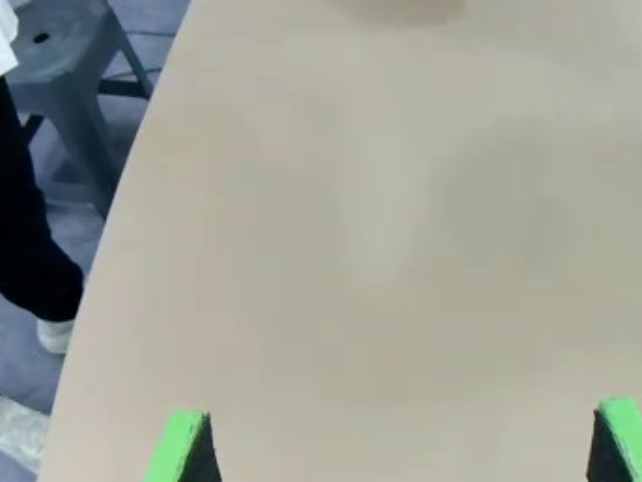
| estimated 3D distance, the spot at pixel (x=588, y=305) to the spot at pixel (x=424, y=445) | 125 mm. |
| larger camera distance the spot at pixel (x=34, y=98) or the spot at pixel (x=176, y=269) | The spot at pixel (x=34, y=98). |
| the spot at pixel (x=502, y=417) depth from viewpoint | 330 mm. |
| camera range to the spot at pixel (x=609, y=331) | 350 mm. |
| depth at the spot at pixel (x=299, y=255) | 392 mm. |
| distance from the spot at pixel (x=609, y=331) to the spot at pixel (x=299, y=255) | 182 mm. |
